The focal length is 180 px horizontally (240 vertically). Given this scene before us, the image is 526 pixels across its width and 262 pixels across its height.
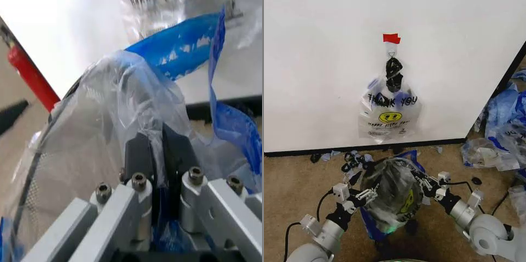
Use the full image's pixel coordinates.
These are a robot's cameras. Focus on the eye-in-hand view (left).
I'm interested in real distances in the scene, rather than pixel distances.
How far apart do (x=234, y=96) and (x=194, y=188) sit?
44.5cm

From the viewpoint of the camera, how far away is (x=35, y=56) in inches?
31.11

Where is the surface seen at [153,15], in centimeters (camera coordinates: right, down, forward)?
(4.6, -17.4, 35.8)

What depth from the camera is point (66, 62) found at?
711mm

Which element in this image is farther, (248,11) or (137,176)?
(248,11)

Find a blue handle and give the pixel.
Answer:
(190, 41)

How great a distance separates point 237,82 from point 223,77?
0.035 meters

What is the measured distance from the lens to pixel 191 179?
0.290 ft

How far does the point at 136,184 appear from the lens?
8.6 cm

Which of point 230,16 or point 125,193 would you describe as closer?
point 125,193

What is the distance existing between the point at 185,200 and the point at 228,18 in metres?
0.324

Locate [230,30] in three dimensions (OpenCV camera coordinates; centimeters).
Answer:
(18.3, -13.9, 32.3)

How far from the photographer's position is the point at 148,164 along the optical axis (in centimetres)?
9.9

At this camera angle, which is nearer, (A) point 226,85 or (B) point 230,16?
(B) point 230,16

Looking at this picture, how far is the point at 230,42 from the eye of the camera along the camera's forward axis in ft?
1.088

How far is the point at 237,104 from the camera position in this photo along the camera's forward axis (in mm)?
457

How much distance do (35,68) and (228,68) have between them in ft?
2.771

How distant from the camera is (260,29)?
0.989ft
